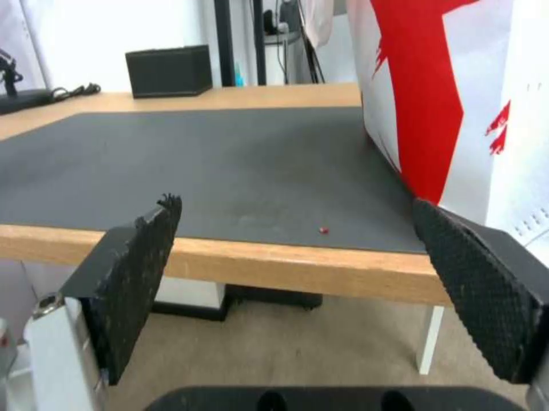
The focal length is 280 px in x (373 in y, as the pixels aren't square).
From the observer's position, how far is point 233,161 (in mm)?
399

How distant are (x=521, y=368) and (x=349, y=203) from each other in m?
0.226

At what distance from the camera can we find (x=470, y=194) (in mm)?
203

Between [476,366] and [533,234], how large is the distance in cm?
107.5

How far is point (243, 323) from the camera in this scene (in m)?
1.221

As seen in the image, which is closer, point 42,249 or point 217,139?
point 42,249

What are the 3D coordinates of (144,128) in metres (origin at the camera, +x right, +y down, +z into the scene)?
(-0.261, -0.117, 0.555)

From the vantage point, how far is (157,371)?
1084 mm

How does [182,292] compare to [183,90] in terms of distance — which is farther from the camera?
[182,292]

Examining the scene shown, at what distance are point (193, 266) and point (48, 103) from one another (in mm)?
880

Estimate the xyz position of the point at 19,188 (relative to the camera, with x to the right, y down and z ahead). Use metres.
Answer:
(-0.353, -0.018, 0.380)

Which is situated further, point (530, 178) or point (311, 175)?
point (311, 175)

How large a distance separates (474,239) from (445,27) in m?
0.149

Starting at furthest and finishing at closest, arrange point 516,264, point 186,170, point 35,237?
point 186,170 > point 35,237 > point 516,264

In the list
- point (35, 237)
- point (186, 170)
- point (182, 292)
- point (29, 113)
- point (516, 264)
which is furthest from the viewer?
point (182, 292)

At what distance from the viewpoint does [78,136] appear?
0.544 m

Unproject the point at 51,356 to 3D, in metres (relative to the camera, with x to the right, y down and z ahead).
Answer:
(-0.051, 0.026, 0.062)

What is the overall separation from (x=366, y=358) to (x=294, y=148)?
87.7 centimetres

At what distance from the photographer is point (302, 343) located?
1125 mm

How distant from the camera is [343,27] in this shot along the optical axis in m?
2.744

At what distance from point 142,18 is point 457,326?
145.3 centimetres

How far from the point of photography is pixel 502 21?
0.163 m

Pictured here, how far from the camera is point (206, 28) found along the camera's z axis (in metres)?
1.028
